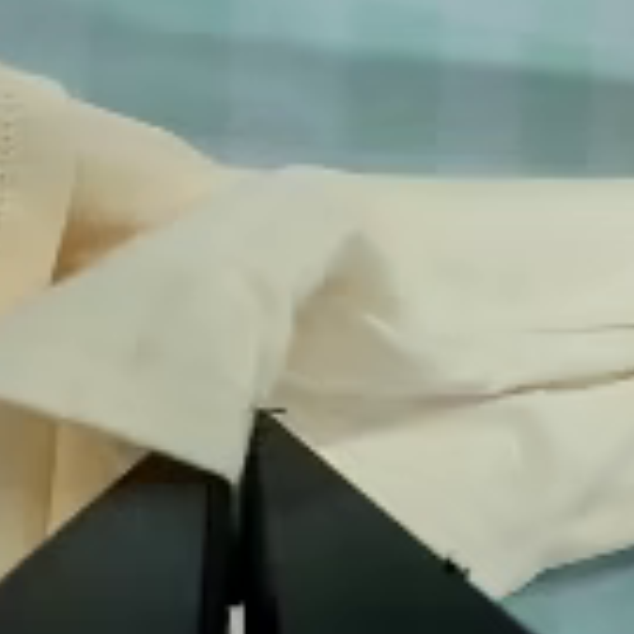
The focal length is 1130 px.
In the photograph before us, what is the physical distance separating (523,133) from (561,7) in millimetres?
44

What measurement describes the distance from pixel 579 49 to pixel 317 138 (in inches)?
4.83

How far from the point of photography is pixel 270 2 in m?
0.266

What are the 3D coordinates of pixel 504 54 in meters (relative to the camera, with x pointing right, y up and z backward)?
(0.055, 0.078, -0.334)

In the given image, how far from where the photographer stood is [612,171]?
1.252 feet

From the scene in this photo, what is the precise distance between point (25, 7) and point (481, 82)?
150mm

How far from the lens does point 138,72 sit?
0.788ft

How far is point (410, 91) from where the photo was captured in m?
0.305

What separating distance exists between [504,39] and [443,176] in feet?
0.161

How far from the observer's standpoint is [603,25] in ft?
1.215

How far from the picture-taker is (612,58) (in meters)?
0.376

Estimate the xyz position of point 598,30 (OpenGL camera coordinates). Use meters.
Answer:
(0.091, 0.093, -0.369)

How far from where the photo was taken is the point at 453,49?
317 mm

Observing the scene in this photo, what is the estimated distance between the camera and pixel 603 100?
37.4 centimetres

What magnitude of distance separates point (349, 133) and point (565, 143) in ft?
0.327

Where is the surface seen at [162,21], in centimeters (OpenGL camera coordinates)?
(-3.4, 6.5, -24.4)

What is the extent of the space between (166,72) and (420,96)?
87mm

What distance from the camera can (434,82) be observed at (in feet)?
1.022
